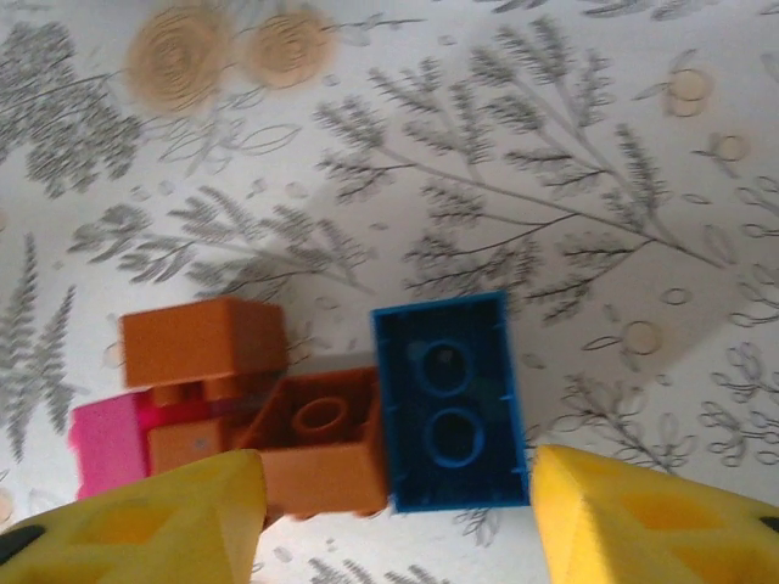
Question: Were this image turned on its side counterclockwise, would the blue lego at column 453, row 416 be shown below or above the small orange-brown plastic brick at column 318, row 426?
Answer: above

Question: Shove the blue lego at column 453, row 416 away from the small orange-brown plastic brick at column 318, row 426: does it go left or right in this picture?
Answer: right

